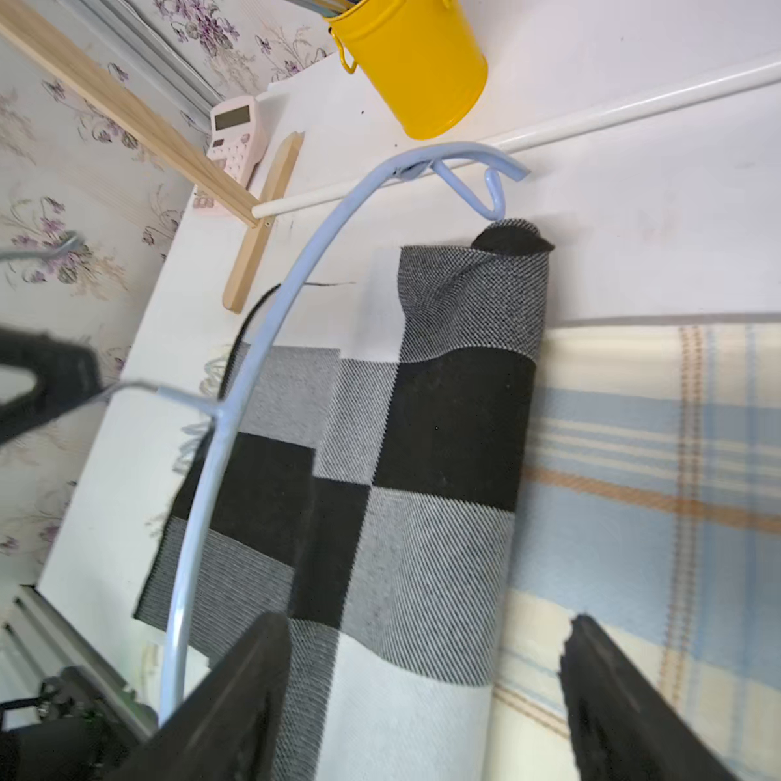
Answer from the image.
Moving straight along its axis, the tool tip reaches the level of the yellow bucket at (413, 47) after 347 mm.
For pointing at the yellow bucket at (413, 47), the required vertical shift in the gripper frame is up.
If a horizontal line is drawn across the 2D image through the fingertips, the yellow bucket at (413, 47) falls above it.
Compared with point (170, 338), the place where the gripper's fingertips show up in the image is lower.
